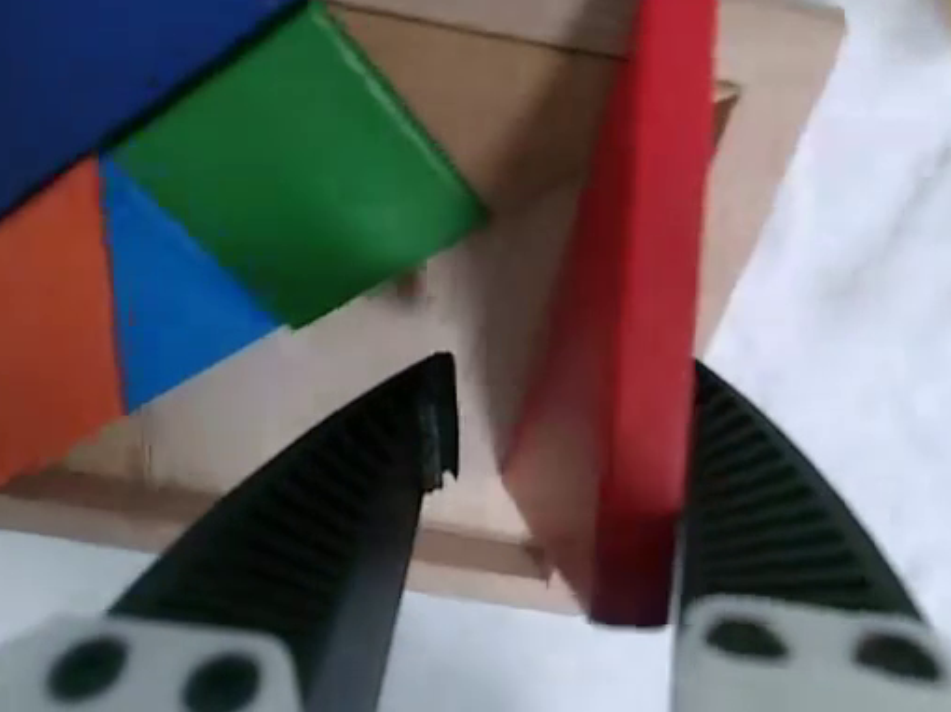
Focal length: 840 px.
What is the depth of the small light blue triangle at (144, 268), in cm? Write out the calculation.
True span ≈ 3.1 cm
Endpoints: (103, 198), (202, 369)
Span in the image = √((202 - 103)² + (369 - 198)²) = 198 px
Distance = focal length × true span / span in the image = 840 × 3.1 / 198 = 13.2 cm
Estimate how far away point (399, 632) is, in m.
0.180
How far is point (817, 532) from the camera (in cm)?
9.2
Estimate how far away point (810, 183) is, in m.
0.120
